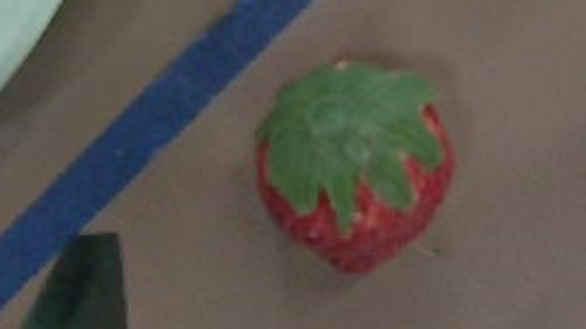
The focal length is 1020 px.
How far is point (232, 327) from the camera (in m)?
0.187
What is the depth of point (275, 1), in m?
0.171
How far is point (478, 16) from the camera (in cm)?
17.0
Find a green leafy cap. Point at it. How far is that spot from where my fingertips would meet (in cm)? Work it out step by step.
Where the fingertips would meet: at (397, 271), depth ≈ 15.9 cm
Green leafy cap: at (347, 123), depth ≈ 15.1 cm
Ahead = object depth - fingertip depth = 15.1 - 15.9 = -0.8 cm
Right of the fingertips ≈ -0.8 cm
Down from the fingertips ≈ -2.4 cm
Straight-line distance = √(ahead² + right² + down²) = √((-0.8)² + (-0.8)² + (-2.4)²) = 2.7 cm
